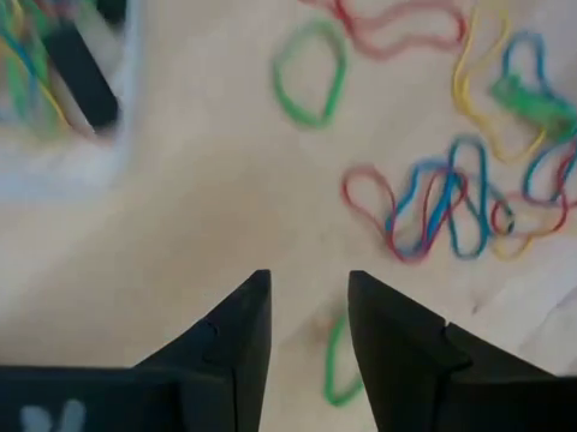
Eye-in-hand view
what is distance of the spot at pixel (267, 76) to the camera Along the camera's viewing axis, the spot at pixel (267, 76) is 10.1 inches out.
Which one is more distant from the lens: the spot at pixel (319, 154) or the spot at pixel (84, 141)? Between the spot at pixel (319, 154) and the spot at pixel (84, 141), the greater distance from the camera belongs to the spot at pixel (319, 154).
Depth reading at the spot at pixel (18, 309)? In camera coordinates, the spot at pixel (18, 309) has a depth of 9.1 inches.
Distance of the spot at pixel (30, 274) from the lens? The spot at pixel (30, 274) has a depth from the camera of 9.1 inches.
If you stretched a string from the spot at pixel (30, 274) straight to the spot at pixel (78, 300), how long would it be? The spot at pixel (30, 274) and the spot at pixel (78, 300) are 1.3 inches apart.
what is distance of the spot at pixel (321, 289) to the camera The spot at pixel (321, 289) has a depth from the camera of 10.8 inches.
